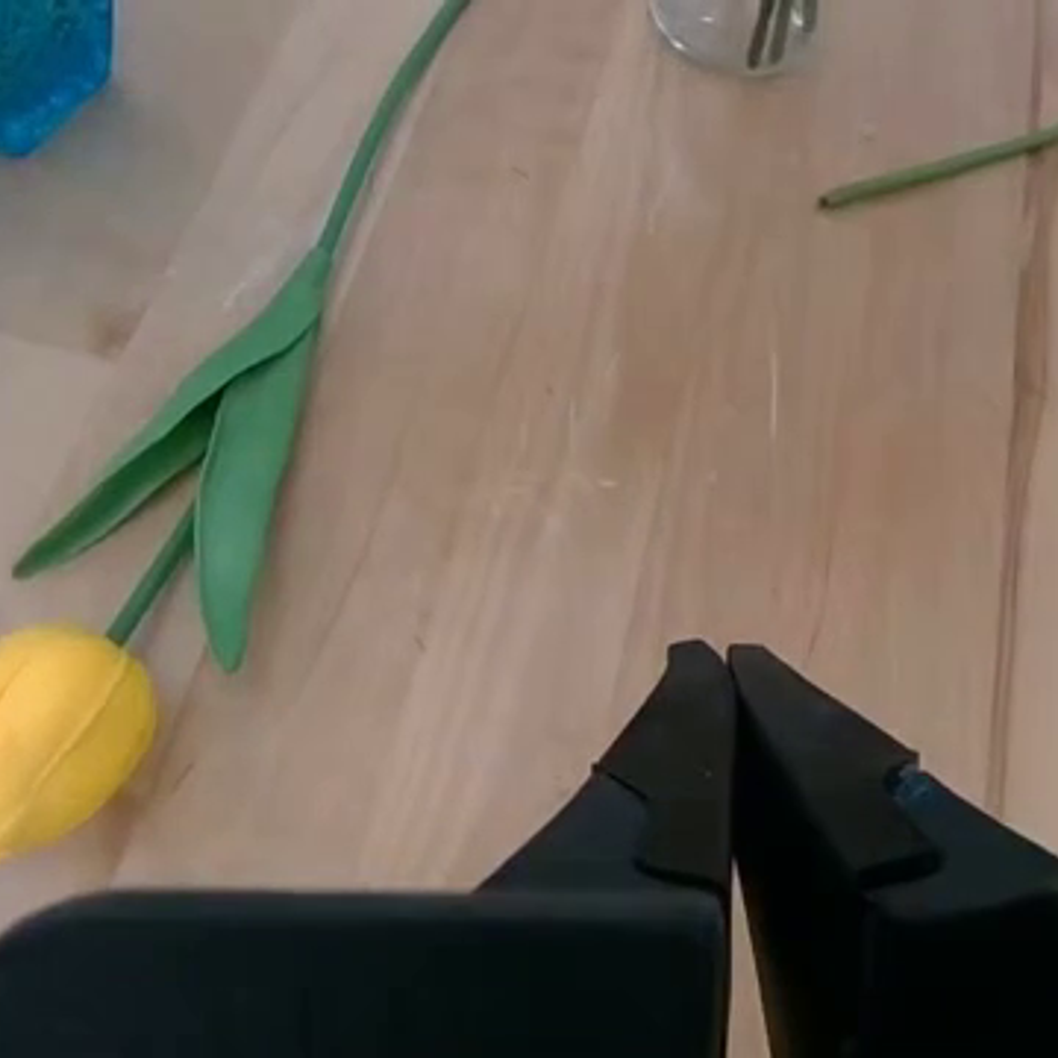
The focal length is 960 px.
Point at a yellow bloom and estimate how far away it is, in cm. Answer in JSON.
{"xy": [51, 709], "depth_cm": 18.0}
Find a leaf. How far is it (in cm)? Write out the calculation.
Location: (260, 409)
Edges: (201, 482), (275, 500)
Span in the image = sqrt((275 - 201)^2 + (500 - 482)^2) = 76 px
Actual span: about 1.7 cm
Distance = focal length * actual span / span in the image = 960 * 1.7 / 76 = 21.5 cm
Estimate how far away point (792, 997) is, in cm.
7.5
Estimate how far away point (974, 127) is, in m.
0.312
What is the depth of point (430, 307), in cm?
25.9
